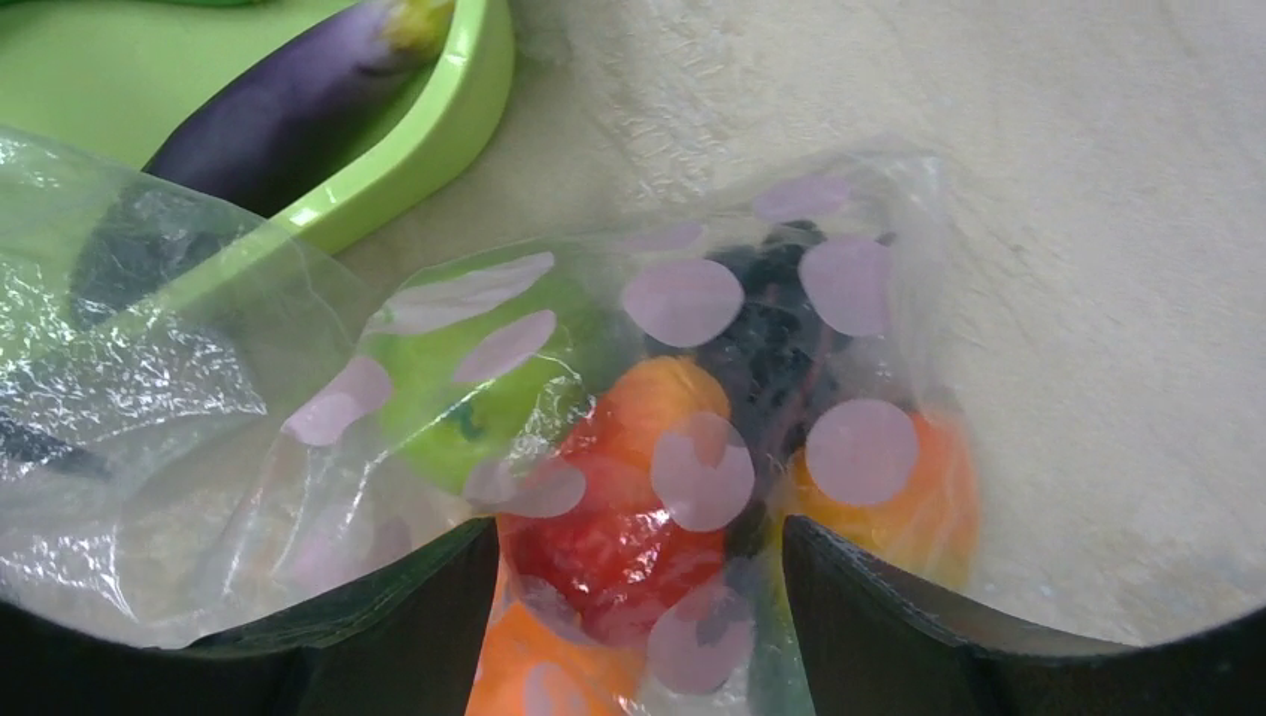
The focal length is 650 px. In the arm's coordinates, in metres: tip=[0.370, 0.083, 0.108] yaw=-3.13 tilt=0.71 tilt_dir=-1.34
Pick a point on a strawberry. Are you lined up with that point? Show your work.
Strawberry: at (620, 545)
Spot straight below the gripper: (634, 525)
Offset right in the image ≈ -0.001 m
Offset up in the image ≈ 0.000 m
Image right, in the arm's axes = (cos(yaw), sin(yaw)) = (cos(-3.13), sin(-3.13)) = (-1.000, -0.012)
Image up, in the arm's axes = (-sin(yaw), cos(yaw)) = (0.012, -1.000)
Move = offset right × image right + offset up × image up = -0.001 × (-1.000, -0.012) + 0.000 × (0.012, -1.000) = (0.001, 0.000) m
New position = tip + move = (0.370, 0.083) + (0.001, 0.000) = (0.371, 0.083) m
Length of the move = √(0.001² + 0.000²) = 0.001 m
Lined up (within 0.02 m)? 0.001 < 0.02, so yes
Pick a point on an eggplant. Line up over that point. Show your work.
Eggplant: at (284, 114)
Spot straight below the gripper: (634, 525)
Offset right in the image ≈ -0.135 m
Offset up in the image ≈ 0.121 m
Image right, in the arm's axes = (cos(yaw), sin(yaw)) = (cos(-3.13), sin(-3.13)) = (-1.000, -0.012)
Image up, in the arm's axes = (-sin(yaw), cos(yaw)) = (0.012, -1.000)
Move = offset right × image right + offset up × image up = -0.135 × (-1.000, -0.012) + 0.121 × (0.012, -1.000) = (0.136, -0.119) m
New position = tip + move = (0.370, 0.083) + (0.136, -0.119) = (0.506, -0.036) m
Length of the move = √(0.136² + (-0.119)²) = 0.181 m
Lined up to begin with (within 0.02 m)? 0.181 ≥ 0.02, so no
